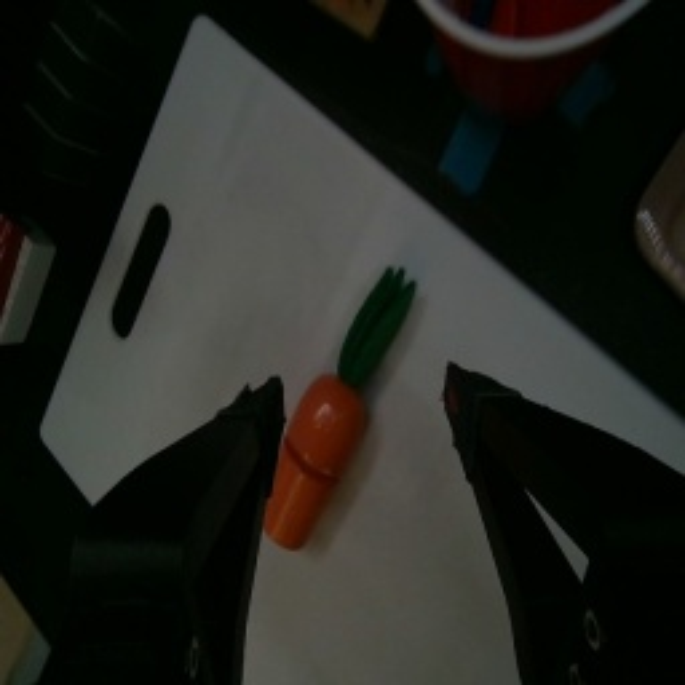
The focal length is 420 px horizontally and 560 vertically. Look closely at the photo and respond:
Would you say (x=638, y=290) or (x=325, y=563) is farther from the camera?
(x=325, y=563)

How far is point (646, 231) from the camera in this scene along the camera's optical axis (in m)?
0.21

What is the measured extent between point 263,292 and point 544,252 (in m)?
0.17

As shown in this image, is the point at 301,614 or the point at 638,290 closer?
the point at 638,290

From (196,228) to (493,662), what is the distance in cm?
28.0

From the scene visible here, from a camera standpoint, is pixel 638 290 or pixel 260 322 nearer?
pixel 638 290

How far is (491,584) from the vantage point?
24.1 centimetres

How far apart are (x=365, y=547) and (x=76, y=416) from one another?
0.25 meters

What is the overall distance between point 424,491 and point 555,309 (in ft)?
0.35

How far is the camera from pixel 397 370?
0.25m

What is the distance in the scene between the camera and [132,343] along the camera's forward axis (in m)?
0.32

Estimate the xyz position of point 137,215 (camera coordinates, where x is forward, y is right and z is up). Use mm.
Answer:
(310, -152, 72)

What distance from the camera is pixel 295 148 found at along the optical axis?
10.48 inches

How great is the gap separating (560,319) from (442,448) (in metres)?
0.08

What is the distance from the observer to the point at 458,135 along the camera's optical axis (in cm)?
23.7

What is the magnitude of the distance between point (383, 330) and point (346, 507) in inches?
3.55

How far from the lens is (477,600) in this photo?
244 mm

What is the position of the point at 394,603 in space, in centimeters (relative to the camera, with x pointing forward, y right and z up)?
(26.1, 3.3, -12.2)

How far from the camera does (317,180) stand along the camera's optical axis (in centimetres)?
26.2

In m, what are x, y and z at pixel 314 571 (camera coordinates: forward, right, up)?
(0.279, -0.018, -0.114)

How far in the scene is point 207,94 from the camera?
0.941 feet
